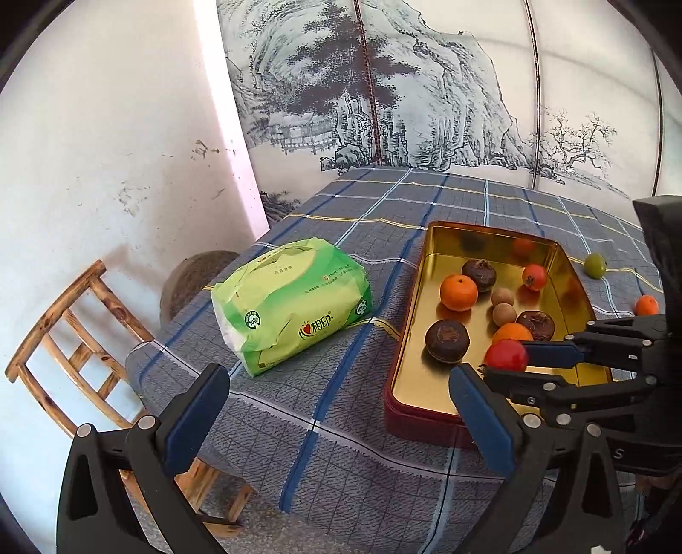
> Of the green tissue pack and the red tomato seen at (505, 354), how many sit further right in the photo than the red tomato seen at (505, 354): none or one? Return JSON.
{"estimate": "none"}
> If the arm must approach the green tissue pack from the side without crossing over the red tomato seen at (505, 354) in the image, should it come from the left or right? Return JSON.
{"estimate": "left"}
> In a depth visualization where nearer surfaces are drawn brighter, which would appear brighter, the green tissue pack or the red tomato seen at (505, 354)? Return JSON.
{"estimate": "the red tomato"}
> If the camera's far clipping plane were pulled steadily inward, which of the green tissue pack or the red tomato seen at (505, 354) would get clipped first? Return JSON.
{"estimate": "the green tissue pack"}
